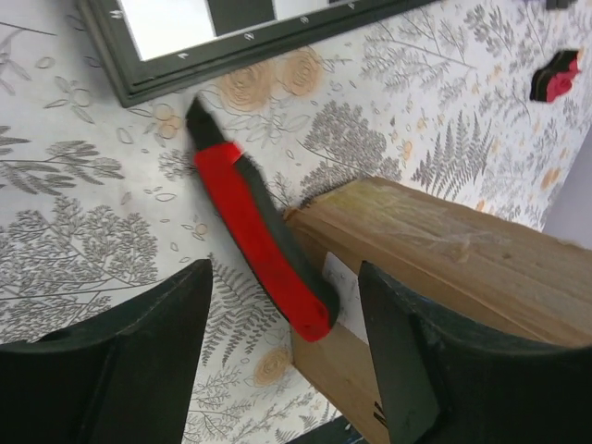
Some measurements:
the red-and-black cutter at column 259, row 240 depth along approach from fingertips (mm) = 40
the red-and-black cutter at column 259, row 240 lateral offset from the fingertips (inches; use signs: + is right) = -0.6
